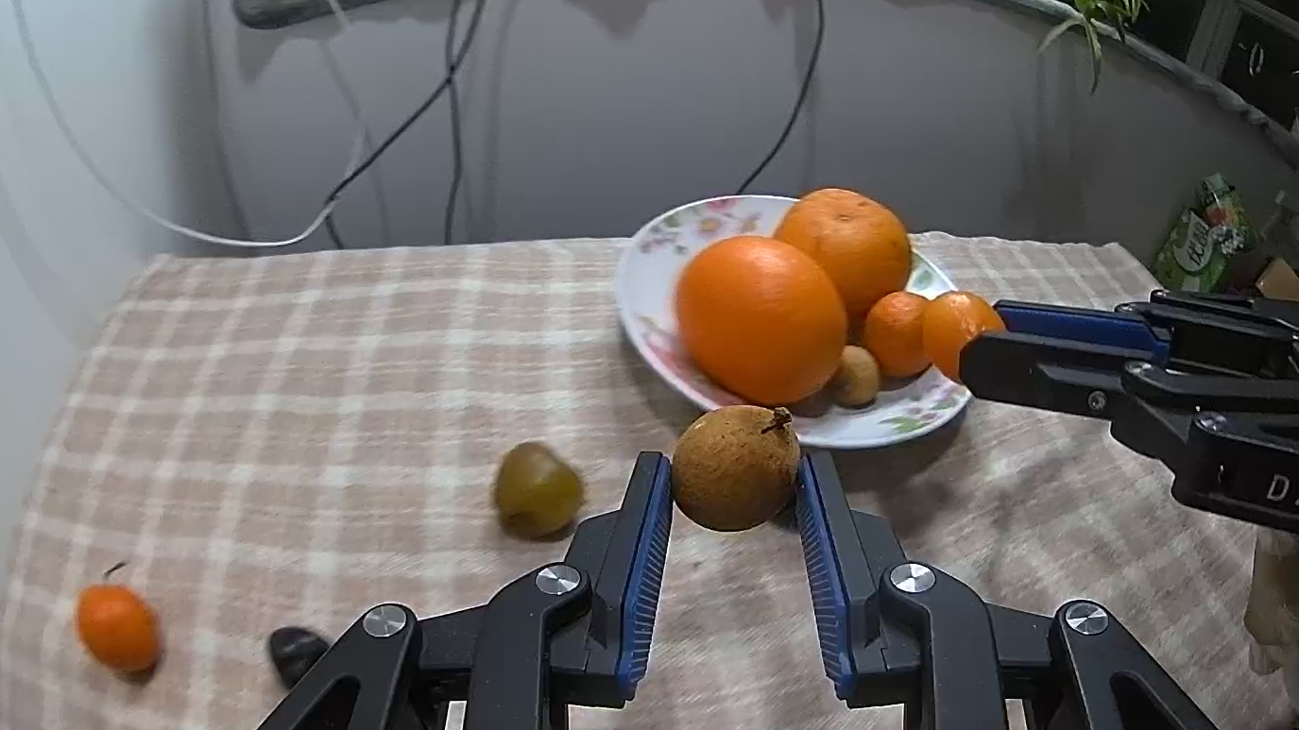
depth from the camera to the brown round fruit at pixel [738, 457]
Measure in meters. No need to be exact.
0.11

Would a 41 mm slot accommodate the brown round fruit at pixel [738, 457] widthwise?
Yep.

